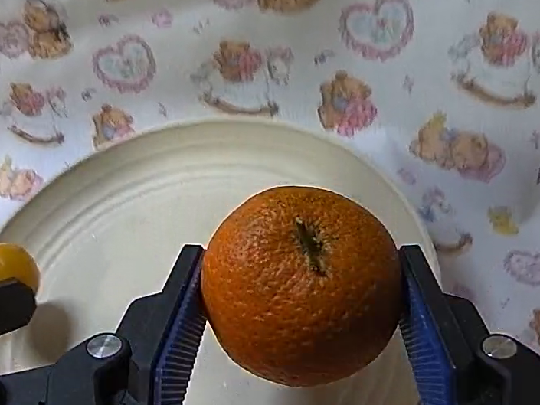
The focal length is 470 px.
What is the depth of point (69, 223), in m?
0.210
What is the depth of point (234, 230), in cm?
10.4
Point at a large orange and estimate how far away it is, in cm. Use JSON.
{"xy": [299, 275], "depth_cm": 9.3}
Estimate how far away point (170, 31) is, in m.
0.225
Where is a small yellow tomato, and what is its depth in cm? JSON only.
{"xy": [1, 262], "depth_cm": 14.8}
